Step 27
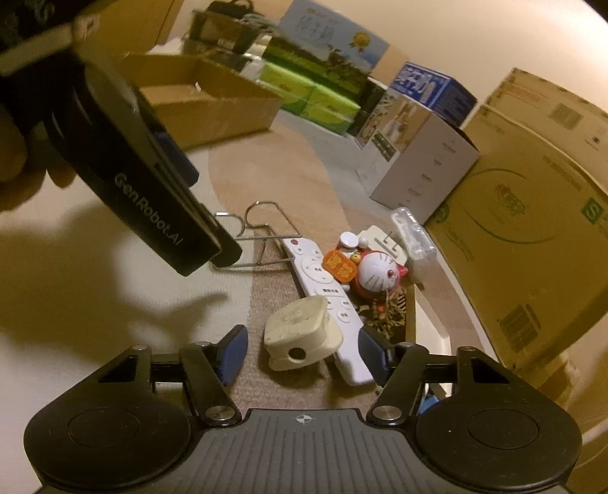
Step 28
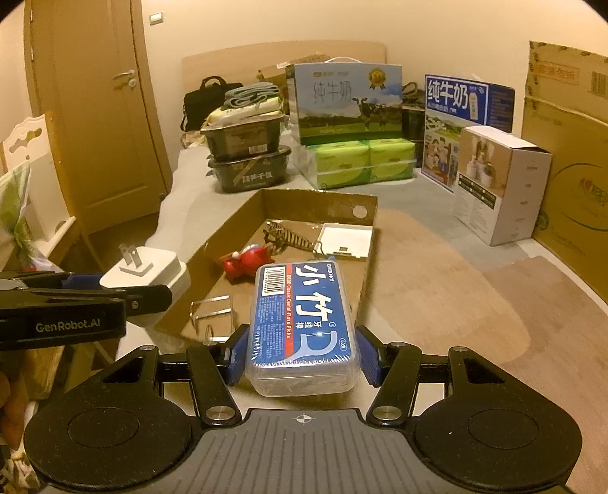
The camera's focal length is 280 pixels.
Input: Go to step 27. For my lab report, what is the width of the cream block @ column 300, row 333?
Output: 3.7 cm
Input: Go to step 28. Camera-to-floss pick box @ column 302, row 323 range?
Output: 12.7 cm
